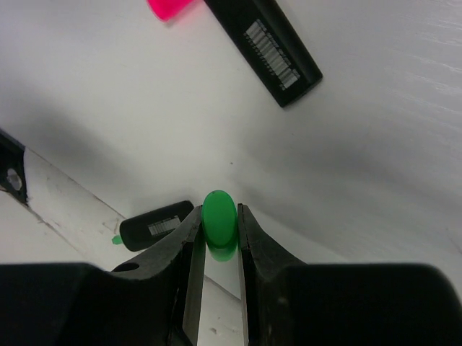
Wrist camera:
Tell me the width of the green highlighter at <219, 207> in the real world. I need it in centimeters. about 1.4cm
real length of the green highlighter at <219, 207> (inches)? about 1.2in
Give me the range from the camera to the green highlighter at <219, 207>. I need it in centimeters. about 12.3cm
